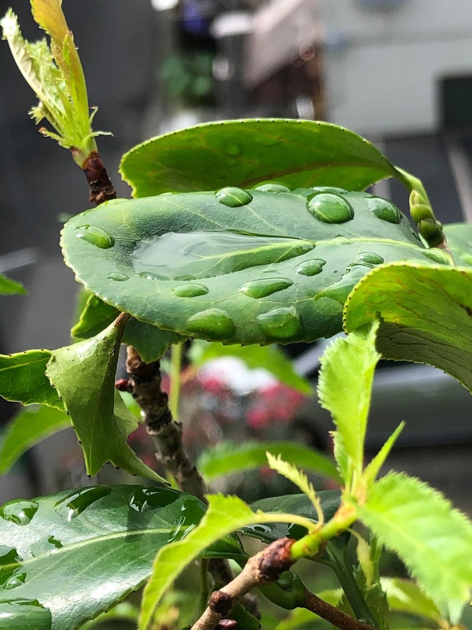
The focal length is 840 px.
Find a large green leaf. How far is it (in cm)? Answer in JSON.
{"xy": [238, 258], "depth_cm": 11.5}
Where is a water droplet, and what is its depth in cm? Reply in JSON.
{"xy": [210, 254], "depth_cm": 11.4}
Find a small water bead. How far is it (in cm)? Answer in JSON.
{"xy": [79, 501], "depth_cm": 12.1}
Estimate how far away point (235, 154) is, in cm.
13.1
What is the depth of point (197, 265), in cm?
11.3
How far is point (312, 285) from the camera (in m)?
0.110
